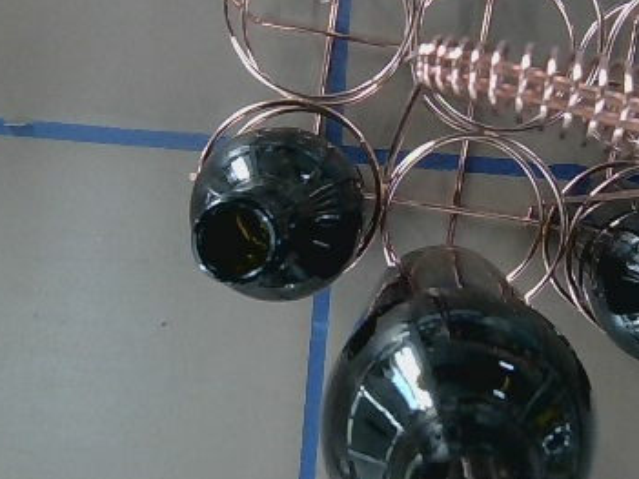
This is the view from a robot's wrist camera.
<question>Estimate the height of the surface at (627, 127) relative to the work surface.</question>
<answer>approximately 319 millimeters</answer>
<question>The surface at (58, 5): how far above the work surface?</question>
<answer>approximately 0 millimeters</answer>
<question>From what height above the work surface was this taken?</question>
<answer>approximately 498 millimeters</answer>
